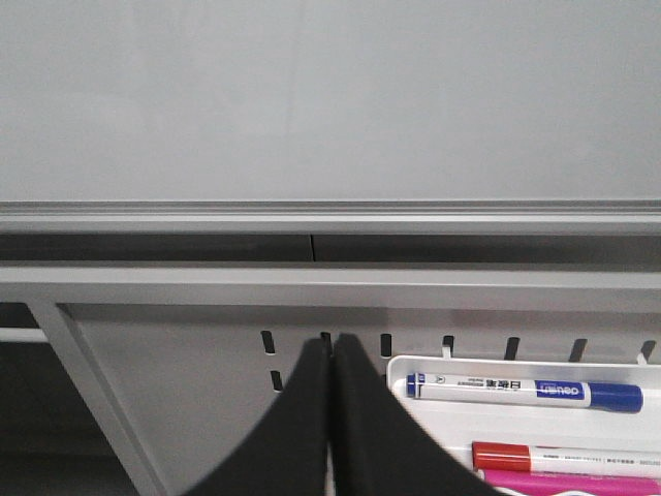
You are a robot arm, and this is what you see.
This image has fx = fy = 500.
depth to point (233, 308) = 0.321 meters
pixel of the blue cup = not found
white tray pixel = (516, 412)
